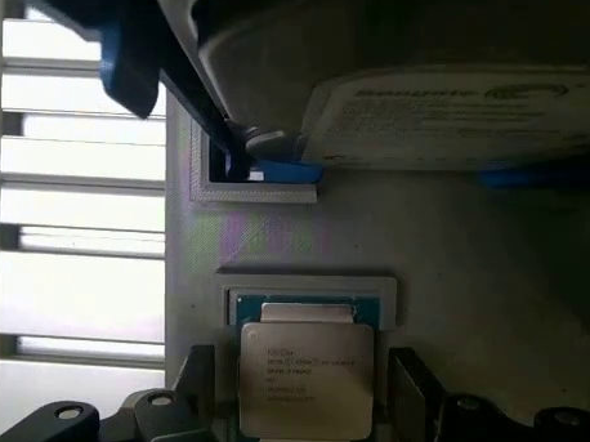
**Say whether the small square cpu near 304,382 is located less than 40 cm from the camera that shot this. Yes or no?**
Yes

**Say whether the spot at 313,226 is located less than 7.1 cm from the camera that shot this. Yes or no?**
No

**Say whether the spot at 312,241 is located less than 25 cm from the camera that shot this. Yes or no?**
Yes

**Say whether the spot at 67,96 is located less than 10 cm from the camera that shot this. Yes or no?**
No

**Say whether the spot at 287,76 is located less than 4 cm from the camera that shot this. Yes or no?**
No

